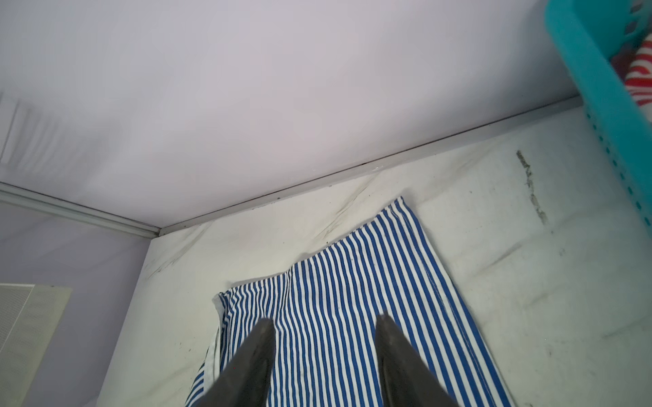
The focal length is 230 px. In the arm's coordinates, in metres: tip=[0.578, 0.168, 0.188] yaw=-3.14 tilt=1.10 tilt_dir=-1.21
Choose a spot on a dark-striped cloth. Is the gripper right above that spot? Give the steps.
Dark-striped cloth: at (377, 273)
Spot straight below the gripper: (424, 337)
Error right in the picture ~ -0.038 m
Error up in the picture ~ 0.059 m
Picture right, in the arm's axes = (cos(yaw), sin(yaw)) = (cos(-3.14), sin(-3.14)) = (-1.000, -0.002)
Picture up, in the arm's axes = (-sin(yaw), cos(yaw)) = (0.002, -1.000)
Move = error right * picture right + error up * picture up = -0.038 * (-1.000, -0.002) + 0.059 * (0.002, -1.000) = (0.038, -0.059) m
Target = tip + move = (0.578, 0.168) + (0.038, -0.059) = (0.616, 0.109) m
Distance to move = sqrt(0.038**2 + (-0.059)**2) = 0.070 m
Lined up (within 0.02 m)? 0.070 >= 0.02, so no
